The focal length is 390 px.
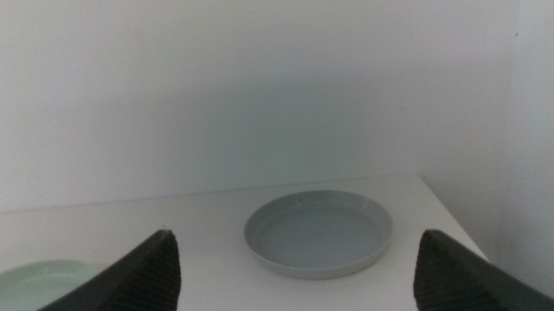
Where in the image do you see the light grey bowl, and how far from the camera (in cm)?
(319, 232), 50.7 cm

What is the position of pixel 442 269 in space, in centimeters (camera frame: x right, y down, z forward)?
(4.4, 2.9, 10.1)

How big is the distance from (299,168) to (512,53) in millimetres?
361

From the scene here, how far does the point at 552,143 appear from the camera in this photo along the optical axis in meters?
0.507

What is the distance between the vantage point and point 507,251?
25.14 inches

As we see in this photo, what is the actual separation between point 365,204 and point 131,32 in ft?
1.368

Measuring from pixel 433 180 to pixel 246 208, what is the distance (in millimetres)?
316

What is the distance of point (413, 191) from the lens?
1.956 feet

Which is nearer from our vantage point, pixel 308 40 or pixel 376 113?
pixel 308 40

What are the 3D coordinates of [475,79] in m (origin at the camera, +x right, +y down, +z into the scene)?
(0.310, -0.118, 0.596)

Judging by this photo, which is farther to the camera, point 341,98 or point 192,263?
point 341,98

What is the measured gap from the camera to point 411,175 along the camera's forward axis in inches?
25.43

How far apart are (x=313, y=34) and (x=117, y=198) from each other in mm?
421

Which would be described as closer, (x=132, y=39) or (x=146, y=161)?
(x=132, y=39)

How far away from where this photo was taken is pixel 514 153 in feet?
1.971

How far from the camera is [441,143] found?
2.074 feet

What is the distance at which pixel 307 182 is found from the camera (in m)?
0.657

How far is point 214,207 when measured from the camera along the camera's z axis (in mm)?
612
